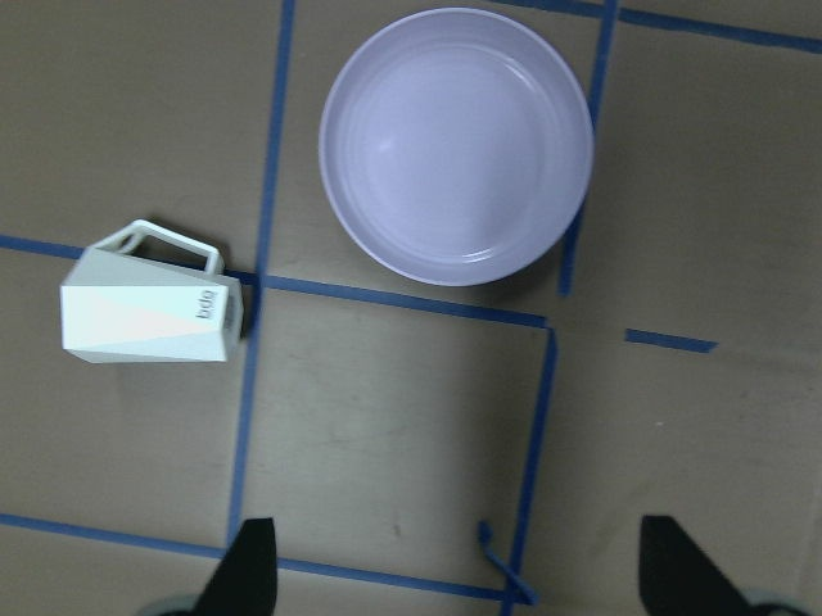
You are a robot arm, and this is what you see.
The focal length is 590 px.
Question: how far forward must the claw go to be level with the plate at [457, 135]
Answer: 12.4 in

